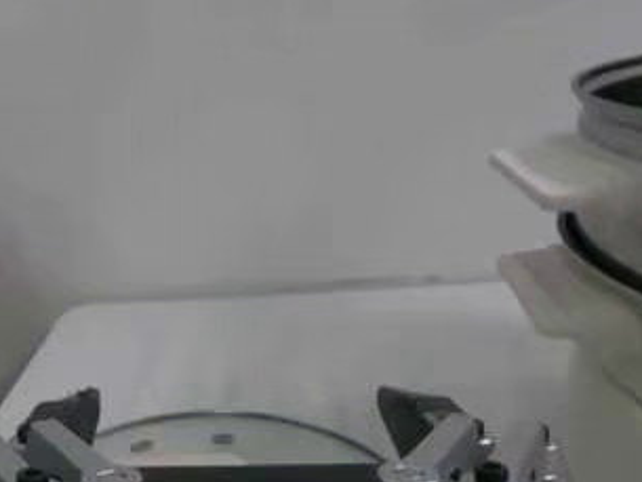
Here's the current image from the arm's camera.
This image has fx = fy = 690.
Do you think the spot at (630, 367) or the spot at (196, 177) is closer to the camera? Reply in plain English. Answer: the spot at (630, 367)
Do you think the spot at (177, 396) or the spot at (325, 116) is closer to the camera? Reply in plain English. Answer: the spot at (177, 396)
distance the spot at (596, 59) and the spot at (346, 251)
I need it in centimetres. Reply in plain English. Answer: Just about 26.5 centimetres.
